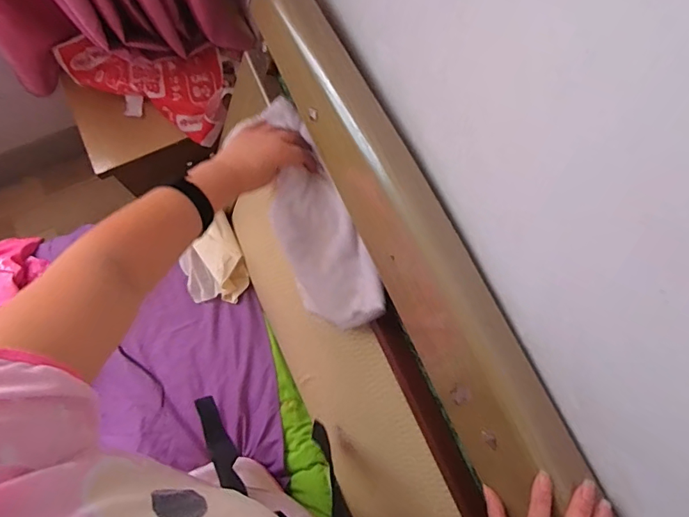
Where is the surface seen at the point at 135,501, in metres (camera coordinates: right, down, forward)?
(-0.116, 0.134, 0.255)

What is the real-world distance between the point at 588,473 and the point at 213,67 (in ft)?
3.31

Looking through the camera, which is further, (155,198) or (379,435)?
(379,435)

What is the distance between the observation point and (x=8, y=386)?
23.5 centimetres

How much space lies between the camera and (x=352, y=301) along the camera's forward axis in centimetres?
60.1

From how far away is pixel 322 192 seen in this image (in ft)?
2.03

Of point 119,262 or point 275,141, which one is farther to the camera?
point 275,141

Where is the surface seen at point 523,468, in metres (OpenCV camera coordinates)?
(0.164, 0.195, 0.466)

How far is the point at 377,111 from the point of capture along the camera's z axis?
54.8 centimetres

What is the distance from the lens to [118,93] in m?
1.05

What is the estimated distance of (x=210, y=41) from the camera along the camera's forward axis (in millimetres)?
1048

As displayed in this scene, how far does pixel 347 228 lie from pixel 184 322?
0.50 meters

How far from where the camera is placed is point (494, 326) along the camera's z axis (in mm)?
489

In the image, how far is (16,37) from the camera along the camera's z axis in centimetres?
91.5

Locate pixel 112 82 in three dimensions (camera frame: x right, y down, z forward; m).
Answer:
(-0.531, -0.404, 1.040)

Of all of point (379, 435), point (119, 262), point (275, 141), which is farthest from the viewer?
point (379, 435)

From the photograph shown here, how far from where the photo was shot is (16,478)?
21.1cm

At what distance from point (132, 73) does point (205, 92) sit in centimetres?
17.1

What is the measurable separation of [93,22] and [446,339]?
88.1cm

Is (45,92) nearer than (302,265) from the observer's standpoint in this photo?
No

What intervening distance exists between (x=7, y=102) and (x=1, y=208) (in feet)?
1.59

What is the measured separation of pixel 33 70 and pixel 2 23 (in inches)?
6.25

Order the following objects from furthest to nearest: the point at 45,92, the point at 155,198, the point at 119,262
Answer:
the point at 45,92 → the point at 155,198 → the point at 119,262
